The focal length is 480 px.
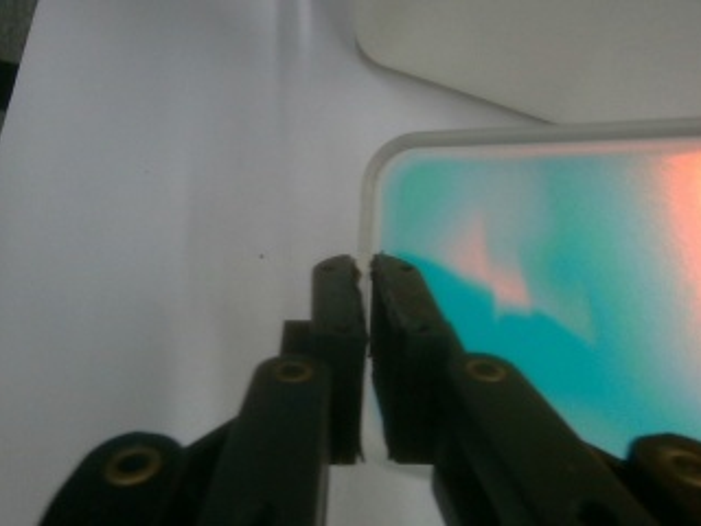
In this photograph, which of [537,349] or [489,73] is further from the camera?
[489,73]

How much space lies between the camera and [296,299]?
0.180m

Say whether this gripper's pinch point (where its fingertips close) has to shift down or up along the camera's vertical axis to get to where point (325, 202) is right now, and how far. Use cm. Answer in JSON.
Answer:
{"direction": "up", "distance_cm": 3.2}

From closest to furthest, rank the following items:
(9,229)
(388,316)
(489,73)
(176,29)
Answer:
(388,316) < (9,229) < (176,29) < (489,73)

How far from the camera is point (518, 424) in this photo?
2.29 inches

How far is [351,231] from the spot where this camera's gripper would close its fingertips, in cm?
9.1

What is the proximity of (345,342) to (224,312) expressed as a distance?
0.101 metres

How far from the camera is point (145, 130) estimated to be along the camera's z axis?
0.170 m

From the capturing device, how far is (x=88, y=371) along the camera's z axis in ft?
0.464

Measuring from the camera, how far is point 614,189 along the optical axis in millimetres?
98

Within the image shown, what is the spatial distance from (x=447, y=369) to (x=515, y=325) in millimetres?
44

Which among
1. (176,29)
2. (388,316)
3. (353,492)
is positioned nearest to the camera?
(388,316)

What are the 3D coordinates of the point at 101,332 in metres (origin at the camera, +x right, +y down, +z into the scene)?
(-0.079, 0.022, 0.147)

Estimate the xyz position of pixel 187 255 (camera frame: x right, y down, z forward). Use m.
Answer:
(-0.058, -0.003, 0.166)

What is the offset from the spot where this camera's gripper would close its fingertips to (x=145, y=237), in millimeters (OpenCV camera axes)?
(-72, -15, 48)

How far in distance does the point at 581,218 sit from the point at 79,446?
0.475ft

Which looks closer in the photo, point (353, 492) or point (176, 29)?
point (353, 492)

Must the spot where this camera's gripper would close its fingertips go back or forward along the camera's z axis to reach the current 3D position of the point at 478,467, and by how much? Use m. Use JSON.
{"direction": "back", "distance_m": 0.056}

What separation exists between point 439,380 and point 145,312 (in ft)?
0.380

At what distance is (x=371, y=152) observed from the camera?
0.218 metres

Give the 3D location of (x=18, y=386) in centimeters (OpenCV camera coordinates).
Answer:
(-9.7, 3.6, 13.2)

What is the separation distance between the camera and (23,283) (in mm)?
140

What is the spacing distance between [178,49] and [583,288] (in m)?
0.170

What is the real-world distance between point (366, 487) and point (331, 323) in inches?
4.46

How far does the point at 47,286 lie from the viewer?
14.3cm

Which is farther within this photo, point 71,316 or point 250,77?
point 250,77

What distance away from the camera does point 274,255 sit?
18.1 centimetres
